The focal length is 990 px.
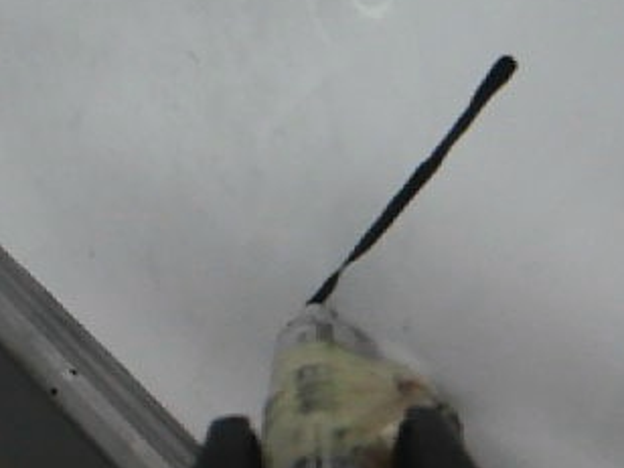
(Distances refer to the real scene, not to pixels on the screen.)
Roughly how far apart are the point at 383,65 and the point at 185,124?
49mm

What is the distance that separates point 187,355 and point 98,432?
0.104 ft

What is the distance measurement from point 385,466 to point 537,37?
87 millimetres

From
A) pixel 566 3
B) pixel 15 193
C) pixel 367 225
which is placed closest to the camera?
pixel 566 3

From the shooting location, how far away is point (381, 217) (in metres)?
0.19

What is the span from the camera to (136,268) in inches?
8.79

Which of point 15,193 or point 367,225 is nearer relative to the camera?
point 367,225

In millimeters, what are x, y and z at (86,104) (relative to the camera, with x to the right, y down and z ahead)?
(-51, -29, 225)

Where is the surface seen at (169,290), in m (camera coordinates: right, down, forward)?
(-0.031, 0.012, 0.219)

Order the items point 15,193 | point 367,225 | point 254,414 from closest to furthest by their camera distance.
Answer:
point 367,225, point 254,414, point 15,193

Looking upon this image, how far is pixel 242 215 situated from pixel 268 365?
32 mm

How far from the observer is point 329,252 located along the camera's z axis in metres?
0.20

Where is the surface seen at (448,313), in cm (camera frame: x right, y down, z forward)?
(2.5, 1.5, 18.2)

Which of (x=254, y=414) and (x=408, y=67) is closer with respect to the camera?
(x=408, y=67)

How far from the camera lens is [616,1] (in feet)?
0.52

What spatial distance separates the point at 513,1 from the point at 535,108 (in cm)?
1.9

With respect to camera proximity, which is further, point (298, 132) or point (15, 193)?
point (15, 193)

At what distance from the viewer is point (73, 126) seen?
22.8 cm

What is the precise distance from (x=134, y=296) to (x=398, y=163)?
0.245ft

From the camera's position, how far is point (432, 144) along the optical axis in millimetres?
179

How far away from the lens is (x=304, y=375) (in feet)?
0.43

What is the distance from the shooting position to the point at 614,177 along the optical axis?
0.16 metres

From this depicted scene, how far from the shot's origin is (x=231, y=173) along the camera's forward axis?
20.5 cm
